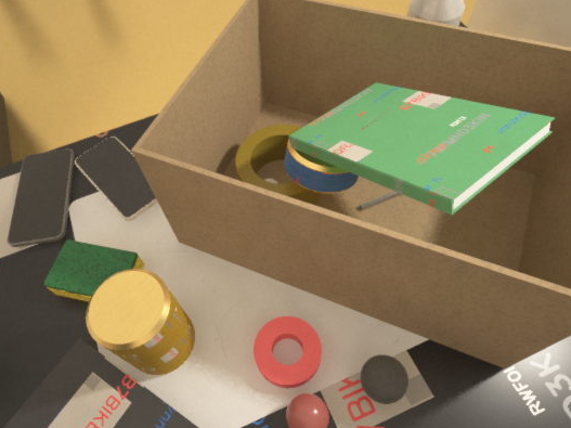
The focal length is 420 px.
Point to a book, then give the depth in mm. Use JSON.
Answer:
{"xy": [423, 142], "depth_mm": 372}

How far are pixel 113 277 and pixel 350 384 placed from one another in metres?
0.25

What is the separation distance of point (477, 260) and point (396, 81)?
0.939 ft

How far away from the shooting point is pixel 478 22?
0.76 m

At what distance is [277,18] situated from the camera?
50.7cm

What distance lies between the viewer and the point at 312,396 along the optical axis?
0.38 metres

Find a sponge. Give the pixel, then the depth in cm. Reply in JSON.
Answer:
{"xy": [87, 268], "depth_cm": 46.0}

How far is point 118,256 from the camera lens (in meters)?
0.47

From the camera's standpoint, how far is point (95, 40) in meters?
2.16

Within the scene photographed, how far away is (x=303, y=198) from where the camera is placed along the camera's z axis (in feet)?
1.62

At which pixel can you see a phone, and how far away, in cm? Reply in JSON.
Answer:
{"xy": [42, 198], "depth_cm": 54.1}

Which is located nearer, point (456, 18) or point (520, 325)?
point (520, 325)

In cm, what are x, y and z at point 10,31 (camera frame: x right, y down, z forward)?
(-148.7, -98.2, 222.8)

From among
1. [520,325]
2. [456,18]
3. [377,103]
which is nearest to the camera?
[520,325]

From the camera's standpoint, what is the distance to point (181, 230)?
47.2 centimetres

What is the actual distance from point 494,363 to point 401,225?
175mm

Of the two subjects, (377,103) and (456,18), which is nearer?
(377,103)

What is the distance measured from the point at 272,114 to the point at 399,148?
284mm

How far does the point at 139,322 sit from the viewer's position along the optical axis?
0.34 metres

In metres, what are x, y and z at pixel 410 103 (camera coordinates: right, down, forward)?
(0.125, -0.111, 0.432)
